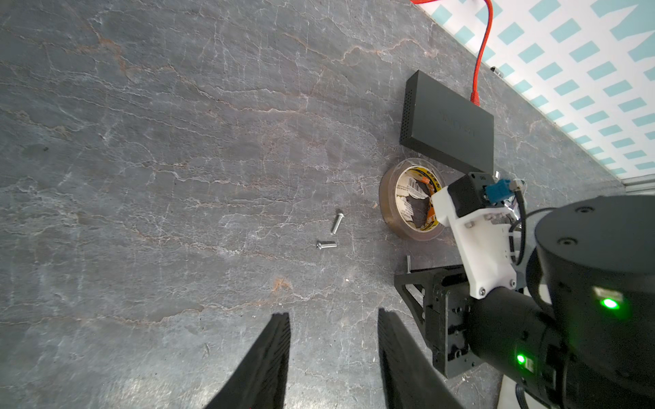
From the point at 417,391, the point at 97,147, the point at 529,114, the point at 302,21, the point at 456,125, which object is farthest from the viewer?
the point at 529,114

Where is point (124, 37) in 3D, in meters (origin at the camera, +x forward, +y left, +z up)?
(0.209, 0.189, 0.138)

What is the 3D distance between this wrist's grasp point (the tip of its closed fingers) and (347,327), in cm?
17.1

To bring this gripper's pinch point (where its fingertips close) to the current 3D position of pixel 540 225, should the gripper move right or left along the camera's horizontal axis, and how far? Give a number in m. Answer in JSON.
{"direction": "right", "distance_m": 0.126}

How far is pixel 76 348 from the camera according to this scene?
16.5 cm

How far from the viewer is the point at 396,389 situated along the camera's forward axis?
69mm

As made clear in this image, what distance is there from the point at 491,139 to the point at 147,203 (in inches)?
17.64

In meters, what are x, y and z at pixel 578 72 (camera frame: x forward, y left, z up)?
(0.439, -0.480, 0.229)

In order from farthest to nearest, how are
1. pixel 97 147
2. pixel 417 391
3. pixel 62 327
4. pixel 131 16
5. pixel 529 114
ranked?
1. pixel 529 114
2. pixel 131 16
3. pixel 97 147
4. pixel 62 327
5. pixel 417 391

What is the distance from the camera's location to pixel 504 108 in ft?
1.423

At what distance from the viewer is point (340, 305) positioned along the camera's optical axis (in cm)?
24.6

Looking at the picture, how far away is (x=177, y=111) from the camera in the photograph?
0.216m

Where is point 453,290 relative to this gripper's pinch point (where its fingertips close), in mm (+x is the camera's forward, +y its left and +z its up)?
(87, -98, -19)

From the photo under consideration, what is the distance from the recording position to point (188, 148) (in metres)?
0.215

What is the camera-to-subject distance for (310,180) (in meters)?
0.257

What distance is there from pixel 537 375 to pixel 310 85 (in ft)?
1.019

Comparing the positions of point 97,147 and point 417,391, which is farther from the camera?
point 97,147

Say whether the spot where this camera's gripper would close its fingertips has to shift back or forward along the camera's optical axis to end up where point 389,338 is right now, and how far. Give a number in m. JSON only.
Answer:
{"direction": "back", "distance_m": 0.018}

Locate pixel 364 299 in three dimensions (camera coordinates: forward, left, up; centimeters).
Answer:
(25.9, -3.9, -10.7)

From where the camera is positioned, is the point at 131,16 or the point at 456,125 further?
the point at 456,125

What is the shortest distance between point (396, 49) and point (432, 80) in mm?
72

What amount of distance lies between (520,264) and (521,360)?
0.215ft

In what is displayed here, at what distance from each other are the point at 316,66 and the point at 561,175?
54.8cm

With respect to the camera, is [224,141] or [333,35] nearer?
[224,141]

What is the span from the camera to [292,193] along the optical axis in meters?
0.246

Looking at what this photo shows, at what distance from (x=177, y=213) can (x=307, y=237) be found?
122 mm

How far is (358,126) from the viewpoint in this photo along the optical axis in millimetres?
295
